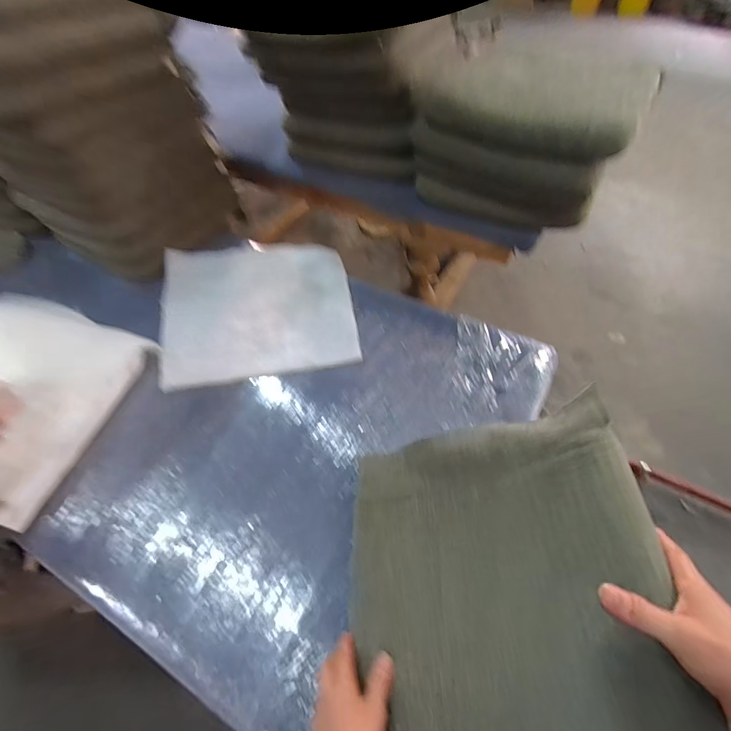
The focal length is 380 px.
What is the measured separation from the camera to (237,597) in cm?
65.4

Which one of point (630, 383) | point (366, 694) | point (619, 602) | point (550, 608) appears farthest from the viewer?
point (630, 383)

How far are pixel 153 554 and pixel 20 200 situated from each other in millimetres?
1027

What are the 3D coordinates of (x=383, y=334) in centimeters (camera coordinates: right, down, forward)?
(4.5, -7.6, 94.4)

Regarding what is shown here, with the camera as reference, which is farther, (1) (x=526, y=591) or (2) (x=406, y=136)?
(2) (x=406, y=136)

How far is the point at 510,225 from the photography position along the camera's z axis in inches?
38.38

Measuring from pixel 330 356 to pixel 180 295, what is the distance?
1.503ft

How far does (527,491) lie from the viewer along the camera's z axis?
0.472 meters

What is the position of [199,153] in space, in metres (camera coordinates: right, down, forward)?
(-0.449, -0.574, 1.042)

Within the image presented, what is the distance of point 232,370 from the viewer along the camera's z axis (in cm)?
90.3

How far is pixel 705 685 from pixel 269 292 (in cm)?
100.5

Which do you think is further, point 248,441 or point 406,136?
point 406,136

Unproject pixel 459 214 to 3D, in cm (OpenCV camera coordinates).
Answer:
(25.4, -40.9, 103.9)

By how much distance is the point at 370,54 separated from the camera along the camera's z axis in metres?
0.855

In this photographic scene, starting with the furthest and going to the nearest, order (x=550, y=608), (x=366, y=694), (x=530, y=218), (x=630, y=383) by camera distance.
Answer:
1. (x=630, y=383)
2. (x=530, y=218)
3. (x=366, y=694)
4. (x=550, y=608)

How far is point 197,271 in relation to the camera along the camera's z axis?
1087 millimetres

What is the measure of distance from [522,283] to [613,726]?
5.983 feet

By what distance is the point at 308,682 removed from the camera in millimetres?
585

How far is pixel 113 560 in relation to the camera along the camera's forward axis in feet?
2.289

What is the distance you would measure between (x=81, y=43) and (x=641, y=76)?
1150 mm

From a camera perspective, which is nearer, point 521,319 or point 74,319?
point 74,319

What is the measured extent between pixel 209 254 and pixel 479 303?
1363 millimetres

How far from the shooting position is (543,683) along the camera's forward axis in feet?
1.275
